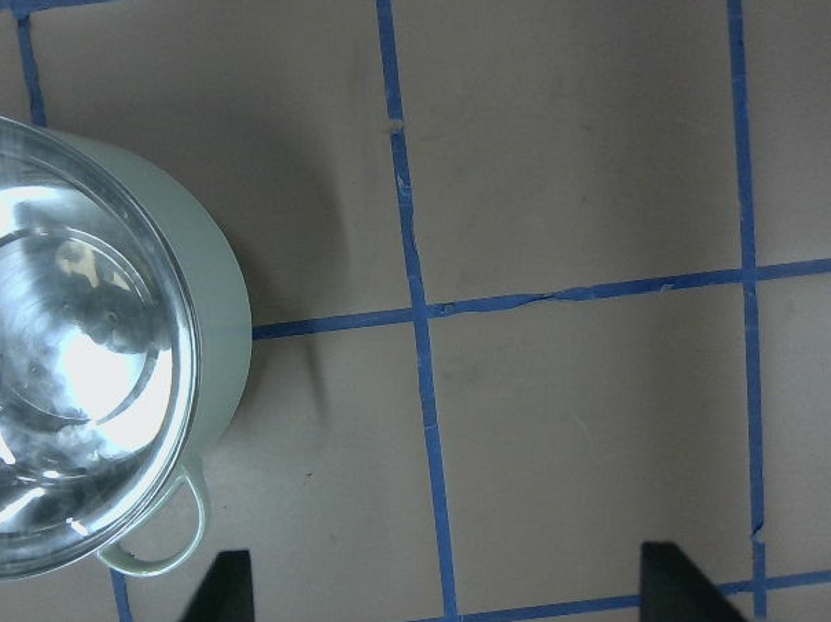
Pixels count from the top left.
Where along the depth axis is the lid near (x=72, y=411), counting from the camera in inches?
I'd say 16.1 in.
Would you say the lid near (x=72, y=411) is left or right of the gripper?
Left, judging by the image.
